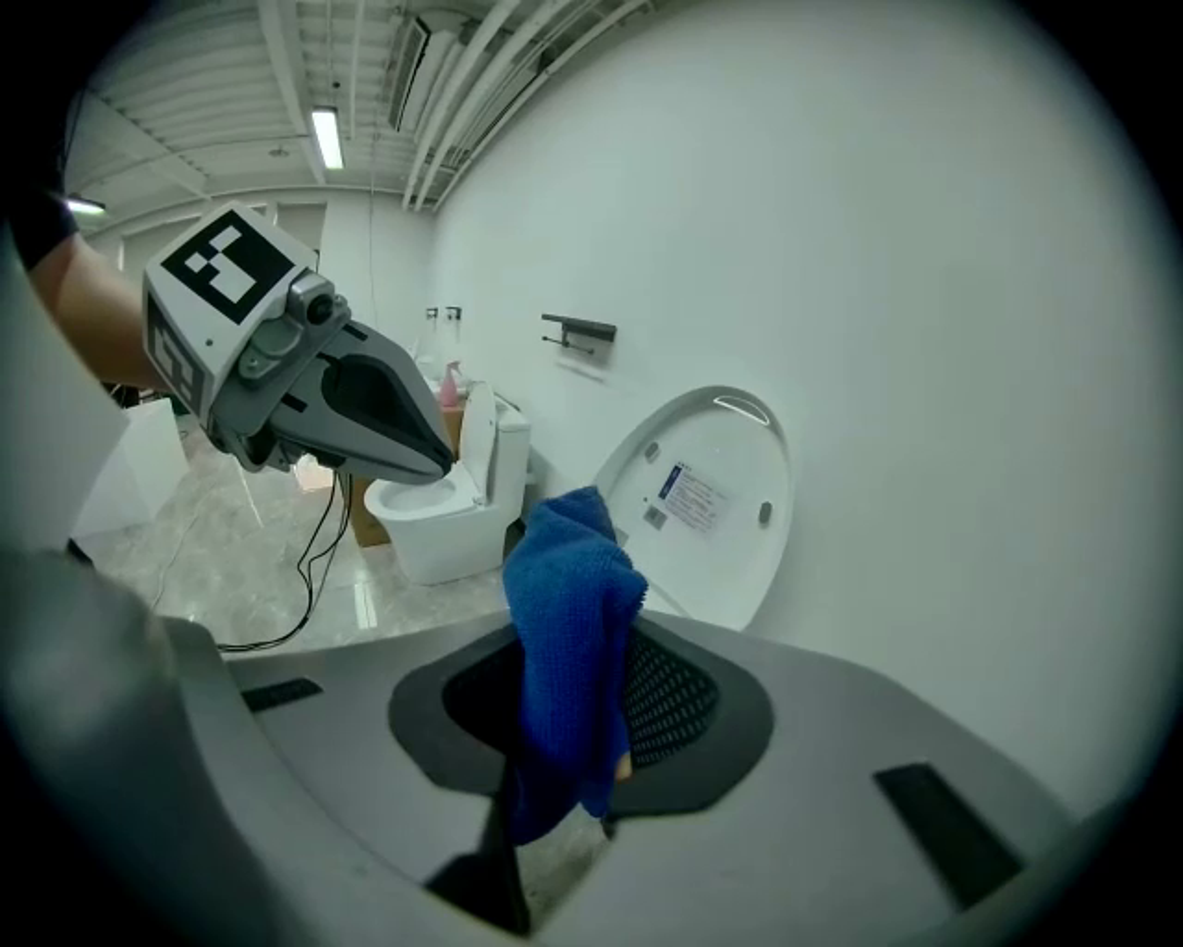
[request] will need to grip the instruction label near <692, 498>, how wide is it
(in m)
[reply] 0.137 m
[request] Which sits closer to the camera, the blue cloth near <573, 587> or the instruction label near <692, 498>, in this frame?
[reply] Should be the blue cloth.
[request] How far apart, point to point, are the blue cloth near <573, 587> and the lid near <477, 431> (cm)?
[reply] About 106.9 cm, straight-line.
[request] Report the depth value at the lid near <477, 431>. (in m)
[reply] That's 1.036 m.
